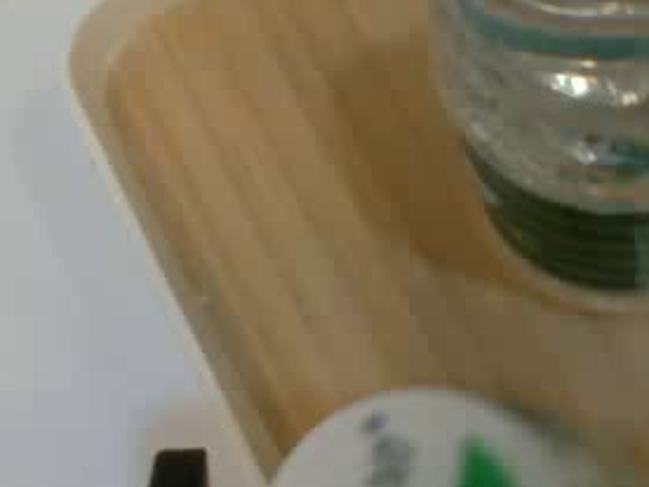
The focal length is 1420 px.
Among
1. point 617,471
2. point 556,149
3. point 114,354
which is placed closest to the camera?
point 556,149

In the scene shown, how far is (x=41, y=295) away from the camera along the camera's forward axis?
35.3 cm

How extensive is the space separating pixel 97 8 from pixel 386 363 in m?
0.12

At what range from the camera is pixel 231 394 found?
333mm

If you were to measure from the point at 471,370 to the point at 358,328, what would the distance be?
0.092 feet

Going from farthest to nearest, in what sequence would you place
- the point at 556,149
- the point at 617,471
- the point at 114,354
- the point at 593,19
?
the point at 114,354 > the point at 617,471 > the point at 556,149 > the point at 593,19

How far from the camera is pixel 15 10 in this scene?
0.37 m

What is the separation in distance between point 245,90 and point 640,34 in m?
0.17

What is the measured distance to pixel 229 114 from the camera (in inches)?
13.93

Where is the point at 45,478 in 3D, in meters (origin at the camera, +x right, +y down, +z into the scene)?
(-0.067, 0.057, 0.342)

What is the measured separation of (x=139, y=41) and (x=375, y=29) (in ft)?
0.20

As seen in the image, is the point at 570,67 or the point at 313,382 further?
the point at 313,382

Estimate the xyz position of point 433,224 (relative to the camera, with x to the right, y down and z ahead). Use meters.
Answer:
(0.026, -0.004, 0.337)

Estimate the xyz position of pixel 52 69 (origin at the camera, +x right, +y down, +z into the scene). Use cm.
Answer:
(-7.1, -4.5, 36.8)

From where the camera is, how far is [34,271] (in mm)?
354

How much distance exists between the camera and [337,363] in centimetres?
33.3

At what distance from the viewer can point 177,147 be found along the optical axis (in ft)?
1.16

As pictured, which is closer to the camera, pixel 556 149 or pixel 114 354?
pixel 556 149

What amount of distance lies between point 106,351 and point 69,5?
9.3cm

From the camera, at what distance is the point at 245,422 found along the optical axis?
33.0cm

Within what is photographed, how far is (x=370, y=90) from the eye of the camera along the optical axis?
348 millimetres

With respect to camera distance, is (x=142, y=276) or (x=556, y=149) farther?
(x=142, y=276)
